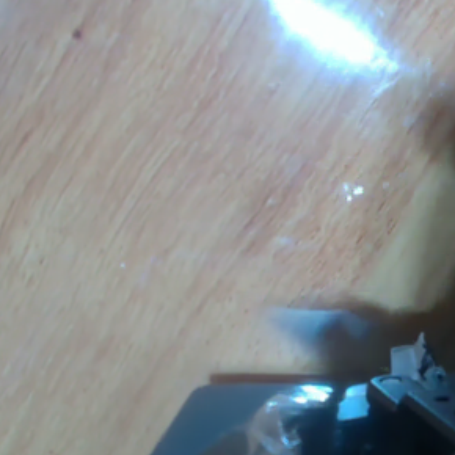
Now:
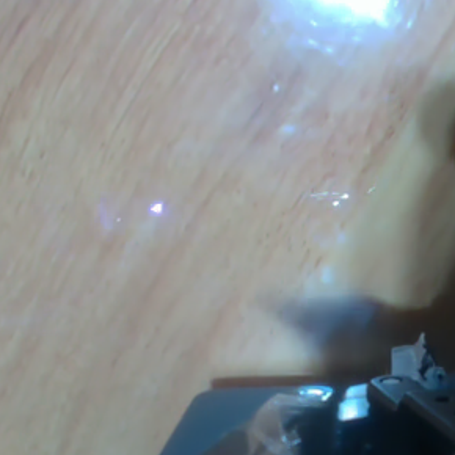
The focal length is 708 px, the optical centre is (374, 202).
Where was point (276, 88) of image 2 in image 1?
[270, 203]
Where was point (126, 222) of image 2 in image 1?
[120, 326]
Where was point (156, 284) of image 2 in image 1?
[147, 387]
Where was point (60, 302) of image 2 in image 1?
[54, 401]
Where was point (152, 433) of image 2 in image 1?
out of view
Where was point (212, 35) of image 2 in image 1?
[209, 152]
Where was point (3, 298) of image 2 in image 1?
out of view
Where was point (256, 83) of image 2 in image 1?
[250, 198]
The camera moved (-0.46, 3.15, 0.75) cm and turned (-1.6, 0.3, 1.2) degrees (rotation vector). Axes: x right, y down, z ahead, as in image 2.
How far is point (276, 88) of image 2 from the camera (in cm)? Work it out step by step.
In image 1: (270, 203)
Lens distortion: small
Corrected for the turn = (270, 203) rotated by (1.6, -0.3, -1.2) degrees = (266, 185)
Shift in y = 185 - 88 = 97 px
Pixels from centre = 185 - 202 = -17 px
Depth = (focal length * move down - pixels from centre * move ahead) / shift = (708 * 3.15 - (-17) * 0.75) / 97 = (2230.2 - (-12.75)) / 97 = 2242.95 / 97 = 23.1 cm
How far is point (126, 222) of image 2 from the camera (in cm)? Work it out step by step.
In image 1: (120, 326)
Lens distortion: small
Corrected for the turn = (120, 326) rotated by (1.6, -0.3, -1.2) degrees = (119, 311)
Shift in y = 311 - 222 = 89 px
Pixels from centre = 311 - 202 = 109 px
Depth = (focal length * move down - pixels from centre * move ahead) / shift = (708 * 3.15 - 109 * 0.75) / 89 = (2230.2 - 81.75) / 89 = 2148.45 / 89 = 24.1 cm
